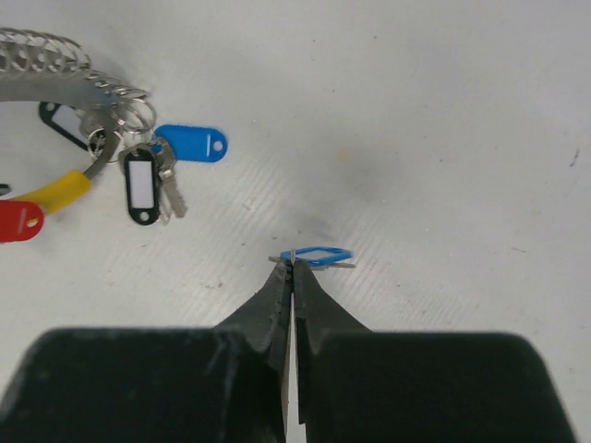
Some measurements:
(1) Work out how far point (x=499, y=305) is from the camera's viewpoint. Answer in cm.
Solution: Approximately 23.6 cm.
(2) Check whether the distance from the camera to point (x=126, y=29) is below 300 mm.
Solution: Yes.
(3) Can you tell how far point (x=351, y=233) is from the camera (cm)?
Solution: Approximately 23.3 cm.
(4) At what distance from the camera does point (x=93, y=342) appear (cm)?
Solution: Approximately 3.3 cm.
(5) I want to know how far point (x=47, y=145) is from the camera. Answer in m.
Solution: Approximately 0.230 m.
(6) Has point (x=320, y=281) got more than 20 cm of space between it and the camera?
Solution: Yes.
